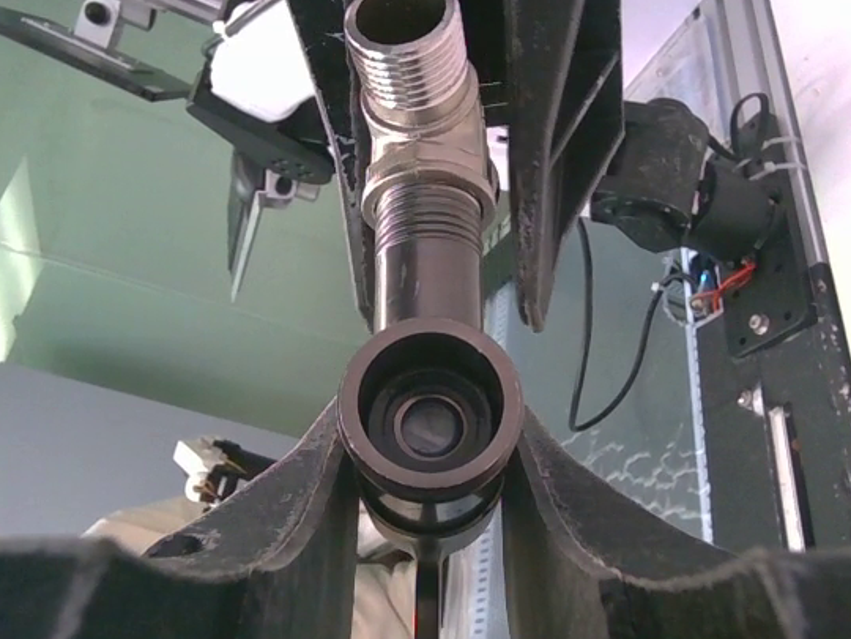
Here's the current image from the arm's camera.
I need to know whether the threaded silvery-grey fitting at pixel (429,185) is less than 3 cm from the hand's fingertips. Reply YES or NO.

NO

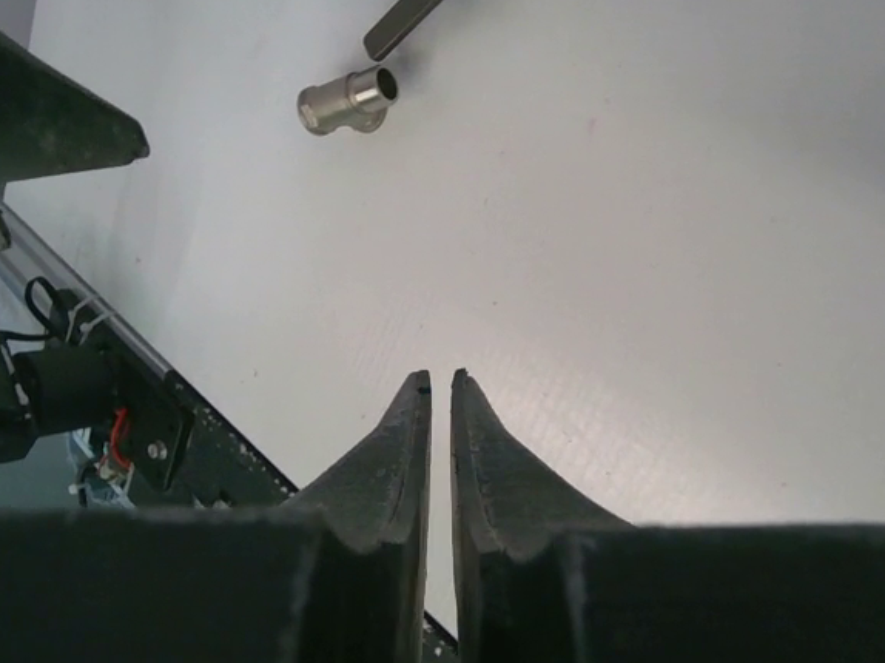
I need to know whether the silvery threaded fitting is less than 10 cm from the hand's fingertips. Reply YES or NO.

NO

